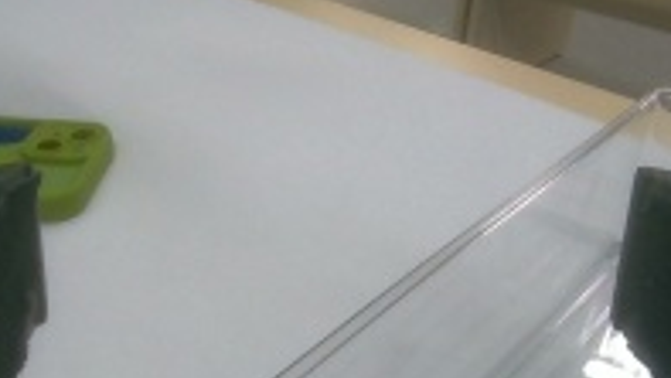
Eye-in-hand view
Operator: How much depth separates the spot at column 114, row 362 from the spot at column 1, row 5 in inches?
Robot: 11.7
Operator: How far away does the spot at column 103, row 318 sit from the point where this was shot in inches?
Robot: 10.7
Operator: nearer the camera? the spot at column 114, row 63 or the spot at column 410, row 168
Robot: spot at column 410, row 168
Operator: how far away is the spot at column 287, row 124 from the camera in this shot
(Unit: inches)
Robot: 16.5
Operator: how far away is the spot at column 168, row 11 from the camera in this shot
(Unit: inches)
Robot: 22.1
